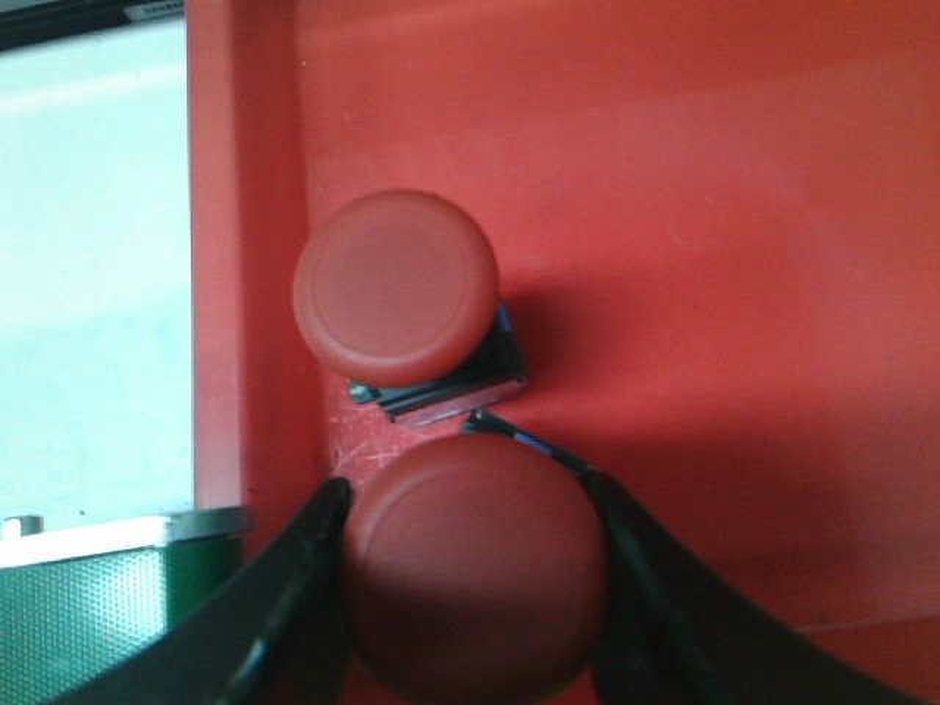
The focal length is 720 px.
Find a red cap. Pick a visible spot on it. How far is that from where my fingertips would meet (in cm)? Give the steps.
Where the fingertips would meet: pixel (483, 533), depth ≈ 11.7 cm
Red cap: pixel (397, 279), depth ≈ 13.6 cm
Forward = object depth - fingertip depth = 13.6 - 11.7 = 1.9 cm
Right of the fingertips ≈ -1.6 cm
Down from the fingertips ≈ -4.2 cm
Straight-line distance = √(forward² + right² + down²) = √(1.9² + (-1.6)² + (-4.2)²) = 4.9 cm
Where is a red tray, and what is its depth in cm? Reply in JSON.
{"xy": [699, 182], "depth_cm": 21.4}
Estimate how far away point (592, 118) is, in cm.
22.4
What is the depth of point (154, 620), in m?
0.13
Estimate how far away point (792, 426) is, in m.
0.19
